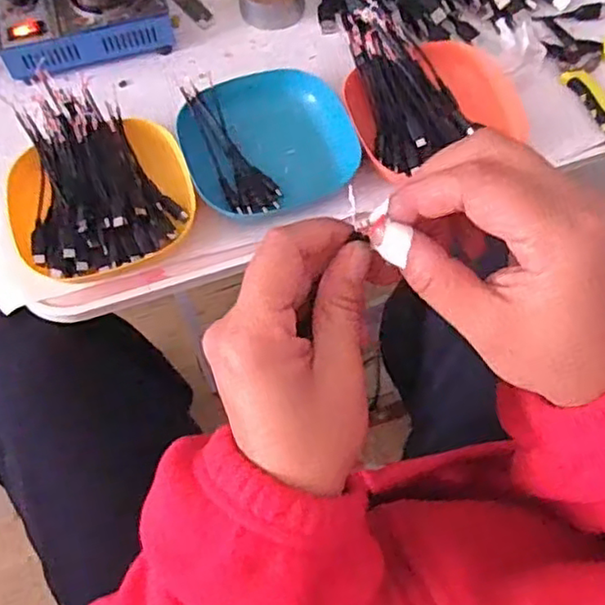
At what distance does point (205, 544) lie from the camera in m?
0.253

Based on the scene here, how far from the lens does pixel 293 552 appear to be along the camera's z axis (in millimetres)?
245

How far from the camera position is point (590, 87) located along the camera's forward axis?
0.565m

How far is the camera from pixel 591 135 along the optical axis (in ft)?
1.825

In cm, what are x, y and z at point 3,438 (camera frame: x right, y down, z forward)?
(-22.4, 10.2, 48.1)

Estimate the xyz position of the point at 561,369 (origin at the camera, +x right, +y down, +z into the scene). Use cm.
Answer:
(10.3, 2.7, 25.4)

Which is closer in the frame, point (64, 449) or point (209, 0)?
point (64, 449)

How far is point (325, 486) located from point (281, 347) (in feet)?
0.206

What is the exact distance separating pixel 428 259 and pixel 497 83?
359 mm

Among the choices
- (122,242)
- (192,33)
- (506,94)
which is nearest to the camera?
(122,242)

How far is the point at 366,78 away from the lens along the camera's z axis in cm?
54.3

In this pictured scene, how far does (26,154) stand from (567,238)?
43.8cm

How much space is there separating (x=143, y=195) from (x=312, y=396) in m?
0.311

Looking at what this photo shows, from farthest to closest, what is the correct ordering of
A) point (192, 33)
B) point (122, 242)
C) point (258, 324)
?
point (192, 33) > point (122, 242) > point (258, 324)

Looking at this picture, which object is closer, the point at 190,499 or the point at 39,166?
the point at 190,499

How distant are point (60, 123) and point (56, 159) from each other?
0.031 meters

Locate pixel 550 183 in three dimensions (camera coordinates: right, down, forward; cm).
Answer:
(9.1, -4.4, 23.9)

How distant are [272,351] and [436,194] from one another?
86mm

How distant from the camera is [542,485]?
28.9cm

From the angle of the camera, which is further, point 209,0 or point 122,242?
point 209,0

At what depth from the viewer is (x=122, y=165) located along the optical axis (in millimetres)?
516

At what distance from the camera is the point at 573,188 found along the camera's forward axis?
0.237m

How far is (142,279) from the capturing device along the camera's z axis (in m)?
0.496
